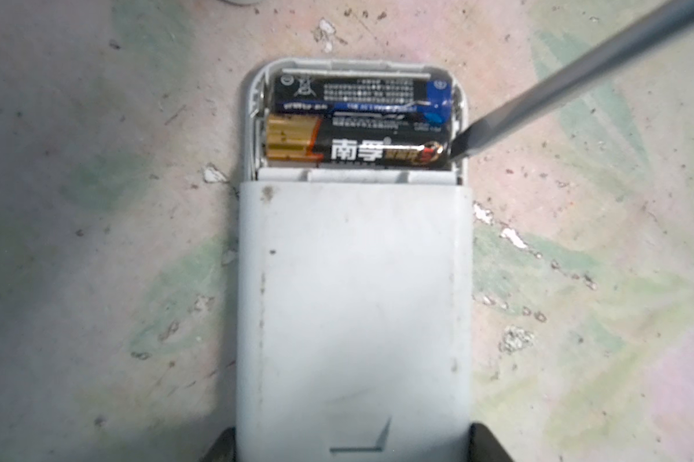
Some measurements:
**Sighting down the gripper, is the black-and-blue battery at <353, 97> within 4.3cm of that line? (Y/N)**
N

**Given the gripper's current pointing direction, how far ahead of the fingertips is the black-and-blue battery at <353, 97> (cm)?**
3.2cm

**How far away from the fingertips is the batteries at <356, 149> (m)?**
0.066m

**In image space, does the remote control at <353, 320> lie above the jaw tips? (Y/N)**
Y

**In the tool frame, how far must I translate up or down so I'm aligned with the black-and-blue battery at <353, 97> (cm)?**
up by 7.0cm

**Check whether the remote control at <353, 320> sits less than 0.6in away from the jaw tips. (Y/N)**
N

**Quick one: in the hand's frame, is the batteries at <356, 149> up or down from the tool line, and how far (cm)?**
up by 6.0cm

